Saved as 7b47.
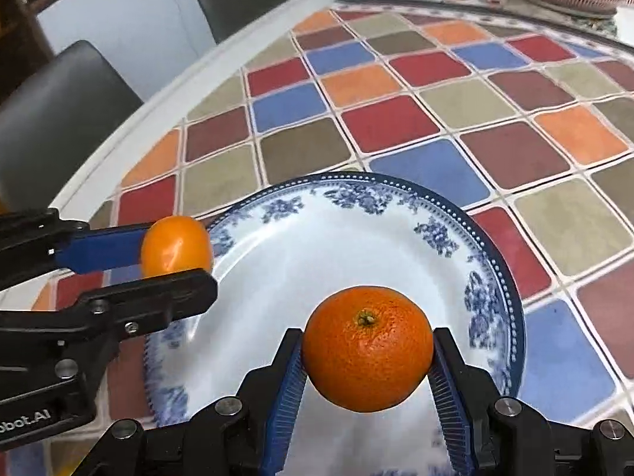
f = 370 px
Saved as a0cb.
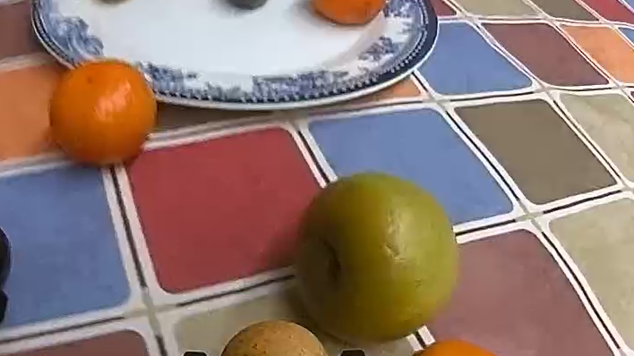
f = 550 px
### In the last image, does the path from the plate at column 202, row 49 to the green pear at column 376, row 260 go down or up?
Down.

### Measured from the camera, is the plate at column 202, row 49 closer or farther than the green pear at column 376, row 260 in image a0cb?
Farther.

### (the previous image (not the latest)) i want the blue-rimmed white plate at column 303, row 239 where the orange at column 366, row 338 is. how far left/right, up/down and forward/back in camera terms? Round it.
Right by 4 centimeters; down by 3 centimeters; back by 13 centimeters.

